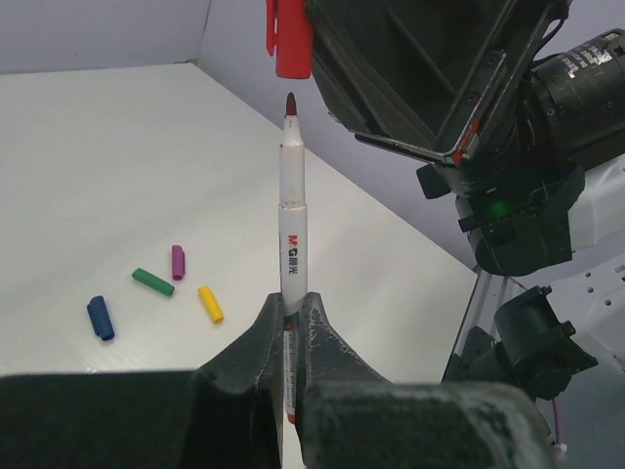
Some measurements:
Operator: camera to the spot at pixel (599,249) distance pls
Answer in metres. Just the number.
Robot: 0.599
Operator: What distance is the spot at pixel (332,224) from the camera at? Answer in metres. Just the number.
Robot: 0.589
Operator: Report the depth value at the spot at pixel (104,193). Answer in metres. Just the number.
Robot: 0.443
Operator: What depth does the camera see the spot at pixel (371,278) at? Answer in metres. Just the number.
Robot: 0.536
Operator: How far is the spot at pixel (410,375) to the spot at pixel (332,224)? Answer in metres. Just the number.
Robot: 0.250
